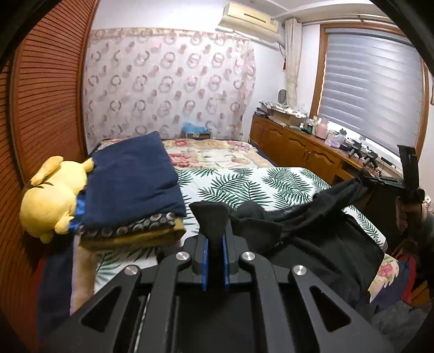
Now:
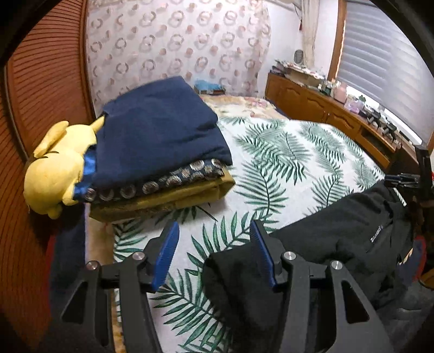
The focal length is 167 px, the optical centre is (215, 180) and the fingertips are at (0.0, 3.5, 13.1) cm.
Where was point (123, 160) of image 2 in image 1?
[103, 208]
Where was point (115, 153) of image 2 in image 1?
[99, 202]
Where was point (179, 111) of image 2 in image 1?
[148, 170]
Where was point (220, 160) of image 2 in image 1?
[174, 213]
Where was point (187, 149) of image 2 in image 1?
[149, 205]
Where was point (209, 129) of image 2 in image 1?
[169, 188]
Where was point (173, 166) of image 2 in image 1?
[139, 217]
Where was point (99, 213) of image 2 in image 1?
[87, 244]
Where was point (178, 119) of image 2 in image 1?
[145, 178]
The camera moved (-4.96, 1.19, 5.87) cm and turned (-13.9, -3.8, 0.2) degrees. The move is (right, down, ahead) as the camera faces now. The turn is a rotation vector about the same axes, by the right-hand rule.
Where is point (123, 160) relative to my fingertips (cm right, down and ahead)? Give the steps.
In image 1: (103, 208)
Lens distortion: too large to triangulate
Depth ≈ 15.4 cm
Right of the camera ≈ -9.6 cm
Down from the camera ≈ -2.1 cm
From the fingertips = (right, down, depth) − fingertips = (-9.6, -2.1, 15.4) − (0.0, 3.5, 13.1) = (-9.6, -5.6, 2.3) cm
Between the fingers? no
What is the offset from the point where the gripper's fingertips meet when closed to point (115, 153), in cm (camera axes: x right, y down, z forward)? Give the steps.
In image 1: (99, 202)
Lens distortion: too large to triangulate
Depth ≈ 16.1 cm
Right of the camera ≈ -11.2 cm
Down from the camera ≈ -3.0 cm
From the fingertips = (right, down, depth) − fingertips = (-11.2, -3.0, 16.1) − (0.0, 3.5, 13.1) = (-11.2, -6.5, 3.0) cm
Between the fingers? no
